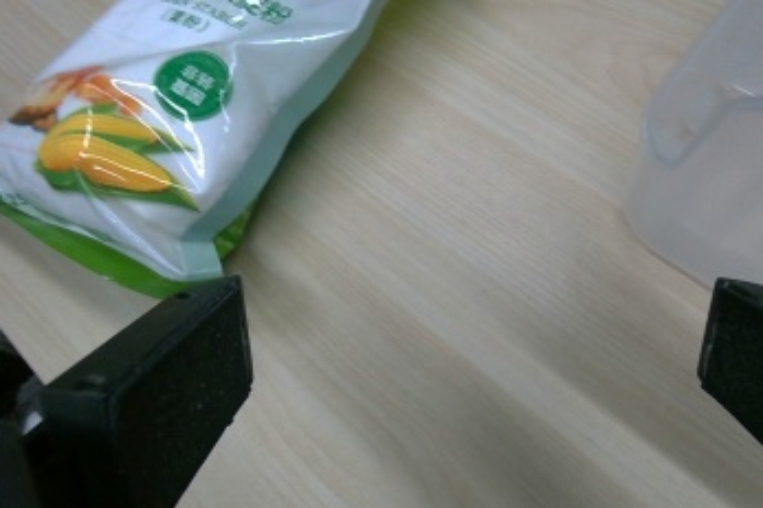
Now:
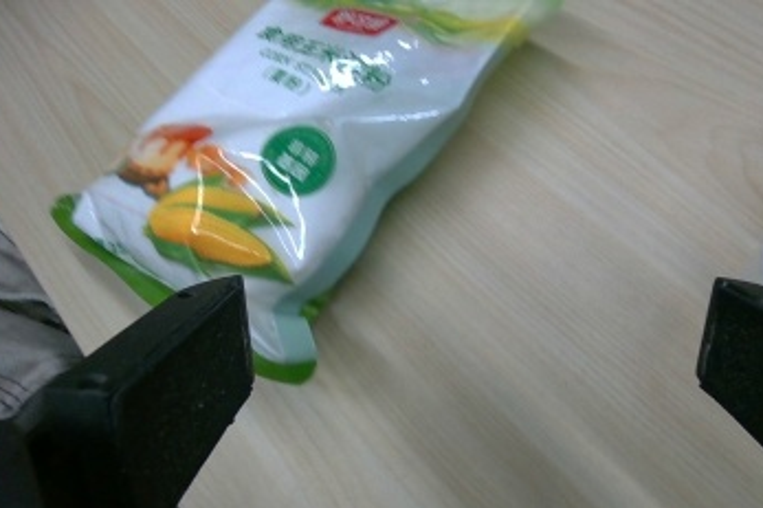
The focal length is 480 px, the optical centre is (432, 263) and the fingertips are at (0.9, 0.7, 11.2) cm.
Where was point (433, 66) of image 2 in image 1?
out of view
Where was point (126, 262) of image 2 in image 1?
[30, 215]
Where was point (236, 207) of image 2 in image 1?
[130, 134]
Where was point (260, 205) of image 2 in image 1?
[157, 132]
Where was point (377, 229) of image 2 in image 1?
[286, 160]
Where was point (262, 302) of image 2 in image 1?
[168, 230]
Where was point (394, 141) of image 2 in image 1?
[293, 63]
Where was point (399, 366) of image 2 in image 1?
[320, 292]
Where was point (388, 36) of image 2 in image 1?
out of view
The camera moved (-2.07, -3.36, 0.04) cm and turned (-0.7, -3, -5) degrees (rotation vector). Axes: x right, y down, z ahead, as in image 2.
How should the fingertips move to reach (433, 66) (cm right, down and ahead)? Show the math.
Match in image 1: out of view, so can't triangulate
Depth by eye ≈ 18.7 cm
Right of the camera = (x - centre x) × depth / focal length = (433 - 432) × 18.7 / 480 = 0.0 cm
Down from the camera = (y - centre y) × depth / focal length = (66 - 263) × 18.7 / 480 = -7.7 cm
Offset = (right, down, depth) - fingertips = (0.0, -7.7, 18.7) - (0.9, 0.7, 11.2) = (-0.9, -8.4, 7.5) cm
Between the fingers? no
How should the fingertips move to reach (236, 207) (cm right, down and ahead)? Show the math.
Match in image 1: (130, 134)
Lens distortion: small
Without the rotation = (130, 134) rotated by (0.7, 3, 5) degrees = (175, 108)
Disparity in y = 108 - 207 = -99 px
Pixels from centre = 108 - 263 = -155 px
Depth = (focal length × move down - pixels from centre × move ahead) / disparity = (480 × (-3.36) - (-155) × 0.04) / (-99) = (-1612.8 - (-6.2)) / (-99) = -1606.6 / (-99) = 16.2 cm
Right of the camera = (x - centre x) × depth / focal length = (236 - 432) × 16.2 / 480 = -6.6 cm
Down from the camera = (y - centre y) × depth / focal length = (207 - 263) × 16.2 / 480 = -1.9 cm
Offset = (right, down, depth) - fingertips = (-6.6, -1.9, 16.2) - (0.9, 0.7, 11.2) = (-7.5, -2.6, 5.0) cm
Between the fingers? no
